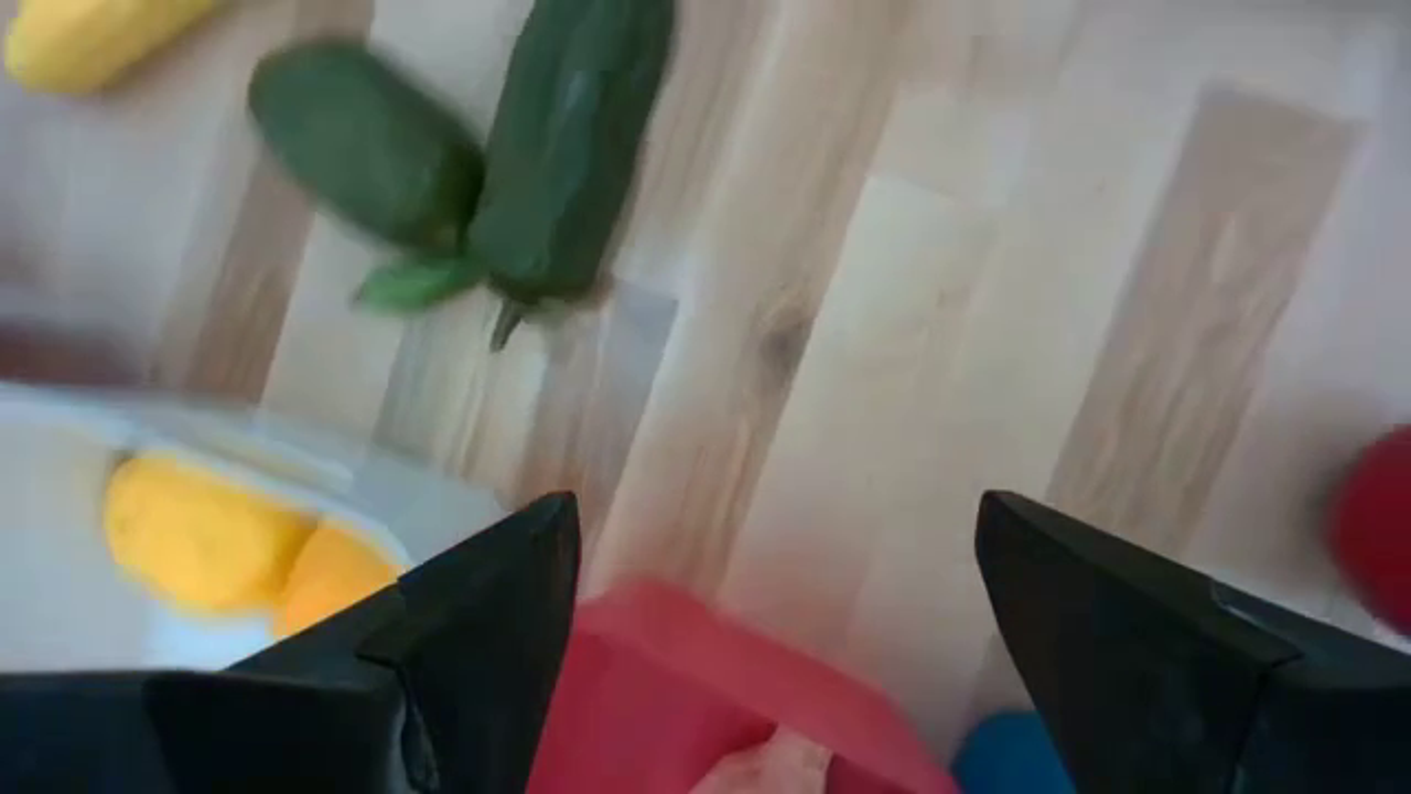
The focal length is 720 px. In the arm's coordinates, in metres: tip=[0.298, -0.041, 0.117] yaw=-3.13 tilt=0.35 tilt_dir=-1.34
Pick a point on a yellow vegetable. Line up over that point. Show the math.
Yellow vegetable: at (76, 43)
Where the gripper would land: (775, 461)
Gap right in the picture ~ -0.222 m
Gap up in the picture ~ 0.134 m
Picture right, in the arm's axes = (cos(yaw), sin(yaw)) = (cos(-3.13), sin(-3.13)) = (-1.000, -0.012)
Picture up, in the arm's axes = (-sin(yaw), cos(yaw)) = (0.012, -1.000)
Move = gap right * picture right + gap up * picture up = -0.222 * (-1.000, -0.012) + 0.134 * (0.012, -1.000) = (0.224, -0.131) m
Target = tip + move = (0.298, -0.041) + (0.224, -0.131) = (0.522, -0.172) m
Length of the move = sqrt(0.224**2 + (-0.131)**2) = 0.259 m
Lined up to begin with (within 0.02 m)? 0.259 >= 0.02, so no
